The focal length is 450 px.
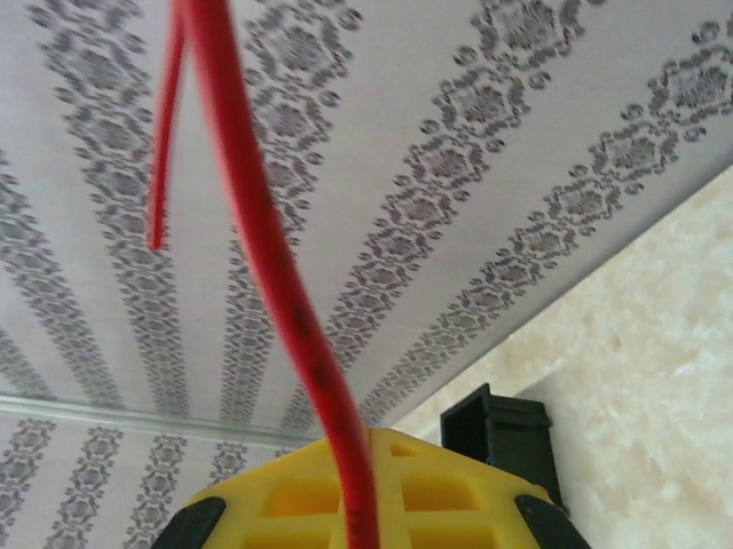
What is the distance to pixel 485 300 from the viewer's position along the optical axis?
54.4 cm

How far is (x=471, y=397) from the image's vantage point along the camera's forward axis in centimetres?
51.0

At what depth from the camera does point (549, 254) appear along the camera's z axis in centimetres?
46.4

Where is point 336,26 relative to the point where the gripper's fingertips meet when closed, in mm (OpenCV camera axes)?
(-20, -195, 190)

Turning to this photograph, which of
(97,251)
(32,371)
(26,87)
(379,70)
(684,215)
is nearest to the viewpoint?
(379,70)

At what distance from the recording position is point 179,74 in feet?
1.034

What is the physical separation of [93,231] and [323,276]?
25.1cm

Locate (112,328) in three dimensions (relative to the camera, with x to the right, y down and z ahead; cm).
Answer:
(-38.0, 7.4, 67.0)

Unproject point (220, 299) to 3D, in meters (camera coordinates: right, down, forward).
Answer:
(-0.188, 0.025, 0.579)

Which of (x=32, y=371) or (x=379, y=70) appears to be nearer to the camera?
(x=379, y=70)

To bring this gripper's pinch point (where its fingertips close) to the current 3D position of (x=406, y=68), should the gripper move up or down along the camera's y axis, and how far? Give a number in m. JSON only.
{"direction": "up", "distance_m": 0.179}

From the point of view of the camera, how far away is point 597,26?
0.274 m

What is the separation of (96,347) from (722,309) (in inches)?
31.99

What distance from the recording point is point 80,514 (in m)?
0.888

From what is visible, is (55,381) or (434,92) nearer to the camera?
(434,92)

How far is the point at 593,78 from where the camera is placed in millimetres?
302

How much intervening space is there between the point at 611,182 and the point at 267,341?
496mm

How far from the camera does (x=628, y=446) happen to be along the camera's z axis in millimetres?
387

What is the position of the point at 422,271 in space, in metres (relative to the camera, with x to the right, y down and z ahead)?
(0.062, -0.009, 0.505)

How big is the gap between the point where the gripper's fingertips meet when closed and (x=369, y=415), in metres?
0.895

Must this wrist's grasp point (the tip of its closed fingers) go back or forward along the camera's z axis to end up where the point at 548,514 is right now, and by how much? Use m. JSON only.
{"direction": "back", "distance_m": 0.034}

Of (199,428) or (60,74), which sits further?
(199,428)

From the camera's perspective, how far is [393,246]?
0.470 m

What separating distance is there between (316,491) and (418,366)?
663 millimetres

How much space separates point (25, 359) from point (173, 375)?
0.256 metres

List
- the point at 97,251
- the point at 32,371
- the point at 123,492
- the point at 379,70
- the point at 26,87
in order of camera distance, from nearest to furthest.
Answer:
the point at 379,70, the point at 26,87, the point at 97,251, the point at 32,371, the point at 123,492

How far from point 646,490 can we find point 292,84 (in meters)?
0.420
